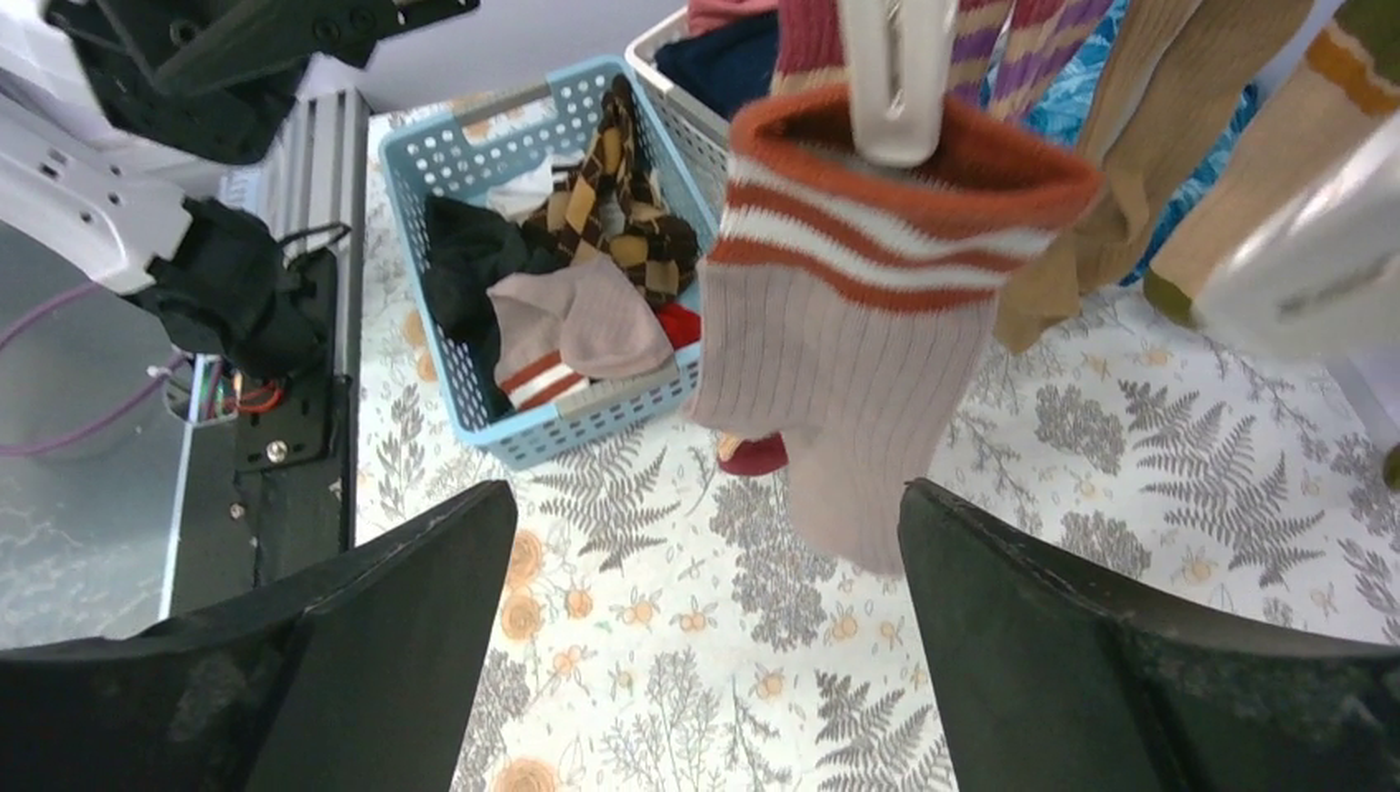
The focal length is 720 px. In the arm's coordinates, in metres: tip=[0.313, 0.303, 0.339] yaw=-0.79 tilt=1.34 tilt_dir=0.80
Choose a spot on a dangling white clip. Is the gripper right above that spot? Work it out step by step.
Dangling white clip: at (892, 91)
Where the gripper would land: (748, 670)
Offset right in the picture: about 0.038 m
Offset up in the picture: about 0.057 m
Picture right, in the arm's axes = (cos(yaw), sin(yaw)) = (cos(-0.79), sin(-0.79)) = (0.704, -0.710)
Picture up, in the arm's axes = (-sin(yaw), cos(yaw)) = (0.710, 0.704)
Move = offset right * picture right + offset up * picture up = 0.038 * (0.704, -0.710) + 0.057 * (0.710, 0.704) = (0.067, 0.013) m
Target = tip + move = (0.313, 0.303) + (0.067, 0.013) = (0.380, 0.316) m
Length of the move = sqrt(0.067^2 + 0.013^2) = 0.068 m
Lined up (within 0.02 m)? 0.068 >= 0.02, so no
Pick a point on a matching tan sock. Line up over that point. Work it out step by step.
Matching tan sock: at (1339, 98)
Where the gripper would land: (748, 670)
Offset right in the picture: about 0.287 m
Offset up in the picture: about 0.224 m
Picture right, in the arm's axes = (cos(yaw), sin(yaw)) = (cos(-0.79), sin(-0.79)) = (0.704, -0.710)
Picture up, in the arm's axes = (-sin(yaw), cos(yaw)) = (0.710, 0.704)
Move = offset right * picture right + offset up * picture up = 0.287 * (0.704, -0.710) + 0.224 * (0.710, 0.704) = (0.361, -0.046) m
Target = tip + move = (0.313, 0.303) + (0.361, -0.046) = (0.674, 0.257) m
Length of the move = sqrt(0.361^2 + (-0.046)^2) = 0.364 m
Lined up before moving (within 0.02 m)? 0.364 >= 0.02, so no
